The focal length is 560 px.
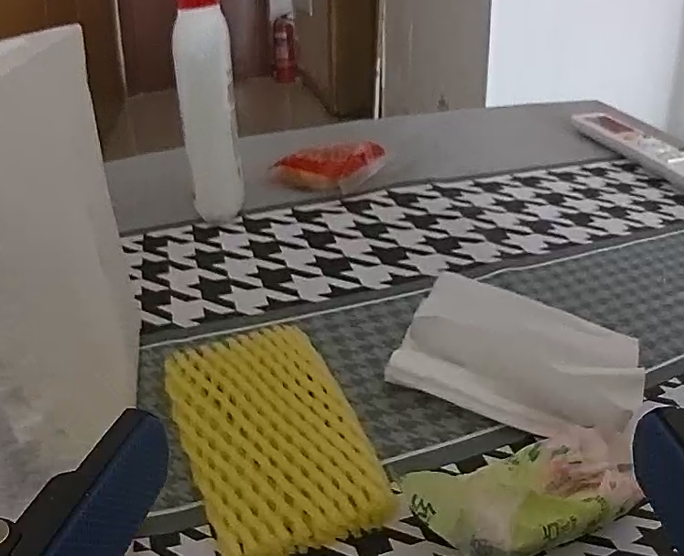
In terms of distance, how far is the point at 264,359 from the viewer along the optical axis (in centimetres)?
25.2

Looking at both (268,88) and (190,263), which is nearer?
(190,263)

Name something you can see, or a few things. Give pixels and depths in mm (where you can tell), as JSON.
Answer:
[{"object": "white folded tissue", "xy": [514, 354], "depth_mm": 243}, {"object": "yellow foam net sleeve", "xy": [275, 441]}, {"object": "red snack packet", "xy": [331, 166], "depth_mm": 415}, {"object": "green tissue packet", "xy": [519, 499], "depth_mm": 160}, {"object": "white pump bottle", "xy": [205, 96], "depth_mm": 341}, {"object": "white remote", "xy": [655, 155], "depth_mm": 430}]

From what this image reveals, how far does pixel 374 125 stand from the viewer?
0.55 metres

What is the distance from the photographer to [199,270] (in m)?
0.34

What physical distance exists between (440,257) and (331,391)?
137 millimetres

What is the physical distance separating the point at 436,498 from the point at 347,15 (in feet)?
9.13

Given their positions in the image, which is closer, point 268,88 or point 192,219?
point 192,219

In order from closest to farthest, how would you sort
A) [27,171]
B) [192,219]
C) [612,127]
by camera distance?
[27,171] → [192,219] → [612,127]

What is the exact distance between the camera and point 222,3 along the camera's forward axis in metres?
3.39

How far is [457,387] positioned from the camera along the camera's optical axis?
0.766 ft

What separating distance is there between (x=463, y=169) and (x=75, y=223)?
1.099ft

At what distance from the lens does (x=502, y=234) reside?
362 millimetres

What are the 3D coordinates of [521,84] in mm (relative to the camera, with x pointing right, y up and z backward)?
(478, 520, -1400)

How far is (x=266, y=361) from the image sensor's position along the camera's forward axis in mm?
251

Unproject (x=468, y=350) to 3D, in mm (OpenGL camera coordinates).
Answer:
(57, -33, -249)

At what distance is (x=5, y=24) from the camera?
4.029ft

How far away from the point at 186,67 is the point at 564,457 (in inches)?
11.96
